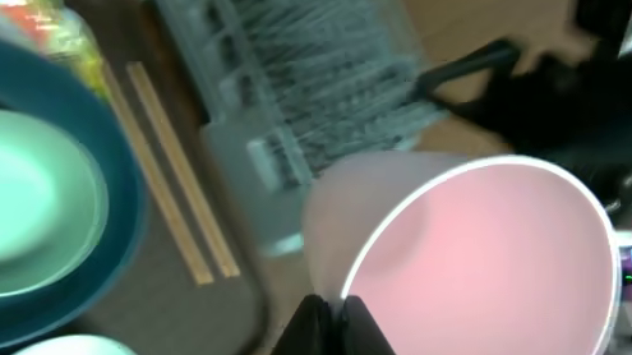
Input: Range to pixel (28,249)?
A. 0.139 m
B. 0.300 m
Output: B
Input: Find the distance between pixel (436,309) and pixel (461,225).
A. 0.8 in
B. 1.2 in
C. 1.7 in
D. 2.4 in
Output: B
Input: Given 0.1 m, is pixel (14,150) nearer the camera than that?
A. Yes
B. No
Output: B
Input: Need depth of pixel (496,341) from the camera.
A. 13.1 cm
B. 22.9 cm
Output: A
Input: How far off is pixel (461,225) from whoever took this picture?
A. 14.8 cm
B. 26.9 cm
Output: A
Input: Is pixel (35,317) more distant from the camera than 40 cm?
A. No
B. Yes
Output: A
